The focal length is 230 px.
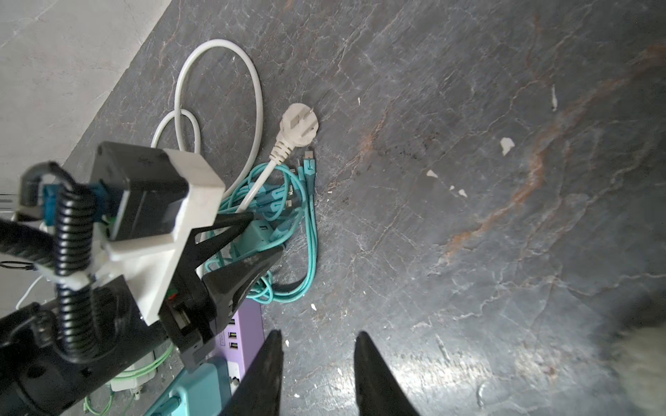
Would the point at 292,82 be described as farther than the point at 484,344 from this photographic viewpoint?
Yes

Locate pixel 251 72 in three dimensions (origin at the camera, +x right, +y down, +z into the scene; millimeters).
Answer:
(-74, -141, 258)

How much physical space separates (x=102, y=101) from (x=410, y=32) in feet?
1.949

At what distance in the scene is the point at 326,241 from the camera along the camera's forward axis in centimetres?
21.9

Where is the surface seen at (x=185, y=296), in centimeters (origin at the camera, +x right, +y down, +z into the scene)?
(-8.5, 5.3, 14.9)

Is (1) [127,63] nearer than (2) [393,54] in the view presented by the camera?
No

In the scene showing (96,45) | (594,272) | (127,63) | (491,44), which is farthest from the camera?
(127,63)

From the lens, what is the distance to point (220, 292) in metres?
0.154

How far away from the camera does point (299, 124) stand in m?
0.218

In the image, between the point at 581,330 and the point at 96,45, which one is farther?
the point at 96,45

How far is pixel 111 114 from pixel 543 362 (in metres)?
0.650

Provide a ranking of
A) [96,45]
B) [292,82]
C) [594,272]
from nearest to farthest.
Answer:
1. [594,272]
2. [292,82]
3. [96,45]

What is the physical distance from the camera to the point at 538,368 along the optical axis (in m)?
0.146

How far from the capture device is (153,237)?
10.7 cm

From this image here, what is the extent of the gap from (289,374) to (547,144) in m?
0.277

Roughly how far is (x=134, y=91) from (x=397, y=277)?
0.487 metres

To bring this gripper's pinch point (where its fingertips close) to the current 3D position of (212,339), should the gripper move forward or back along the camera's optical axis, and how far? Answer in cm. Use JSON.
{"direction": "forward", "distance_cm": 6.3}

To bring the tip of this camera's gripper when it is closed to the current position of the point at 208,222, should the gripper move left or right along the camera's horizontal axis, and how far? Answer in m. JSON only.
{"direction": "left", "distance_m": 0.057}

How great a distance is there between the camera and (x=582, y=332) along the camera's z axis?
0.450 ft

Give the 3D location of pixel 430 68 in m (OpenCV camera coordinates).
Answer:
(0.085, -0.100, 0.178)

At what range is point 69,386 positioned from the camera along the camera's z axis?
124 millimetres

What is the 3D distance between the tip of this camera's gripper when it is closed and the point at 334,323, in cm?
13.0

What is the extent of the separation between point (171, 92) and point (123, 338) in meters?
0.324

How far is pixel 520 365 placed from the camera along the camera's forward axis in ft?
0.495

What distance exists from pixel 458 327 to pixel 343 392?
0.379 ft

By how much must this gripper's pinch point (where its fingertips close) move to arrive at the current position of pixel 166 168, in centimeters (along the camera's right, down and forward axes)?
(-6.5, -6.7, 0.8)

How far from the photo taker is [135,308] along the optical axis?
0.471 ft
